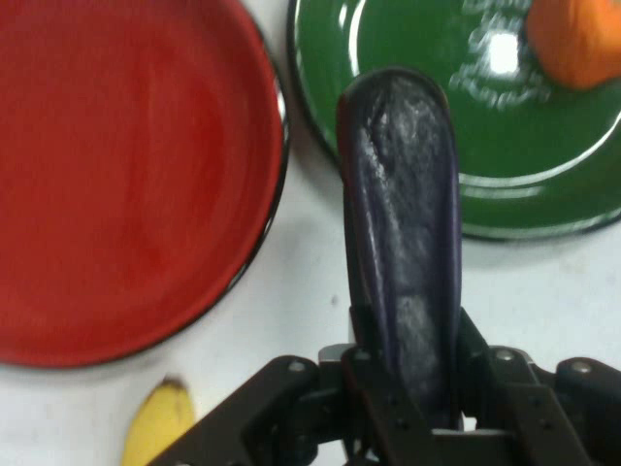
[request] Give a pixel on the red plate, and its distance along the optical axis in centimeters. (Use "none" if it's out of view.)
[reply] x=116, y=176, 31.7 cm
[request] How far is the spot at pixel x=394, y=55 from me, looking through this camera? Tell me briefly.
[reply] The depth is 31.1 cm.
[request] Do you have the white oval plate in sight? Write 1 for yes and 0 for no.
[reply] 0
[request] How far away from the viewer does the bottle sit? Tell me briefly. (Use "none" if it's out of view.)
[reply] none
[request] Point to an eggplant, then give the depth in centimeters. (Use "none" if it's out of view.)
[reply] x=404, y=242, 15.5 cm
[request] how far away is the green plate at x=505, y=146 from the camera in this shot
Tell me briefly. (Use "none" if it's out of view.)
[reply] Roughly 30.5 cm.
